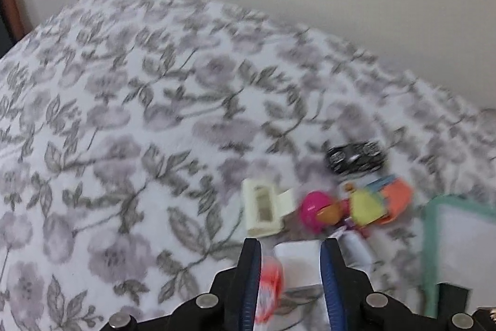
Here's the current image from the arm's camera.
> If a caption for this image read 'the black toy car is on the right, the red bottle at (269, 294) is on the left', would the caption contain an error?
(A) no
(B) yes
A
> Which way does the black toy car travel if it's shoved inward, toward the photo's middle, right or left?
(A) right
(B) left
B
